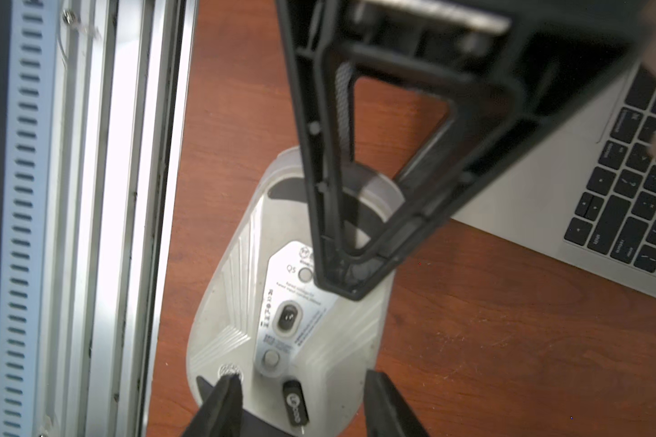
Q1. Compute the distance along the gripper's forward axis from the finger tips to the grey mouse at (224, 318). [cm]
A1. Estimated 1.4 centimeters.

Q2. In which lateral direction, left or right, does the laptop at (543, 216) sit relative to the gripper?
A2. The answer is right.

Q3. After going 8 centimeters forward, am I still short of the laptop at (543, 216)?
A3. Yes.

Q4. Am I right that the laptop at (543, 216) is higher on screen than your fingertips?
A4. Yes.

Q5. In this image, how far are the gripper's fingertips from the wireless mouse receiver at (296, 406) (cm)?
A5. I estimate 0.9 centimeters.

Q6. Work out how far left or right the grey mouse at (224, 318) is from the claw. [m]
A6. Close to 0.028 meters to the left.

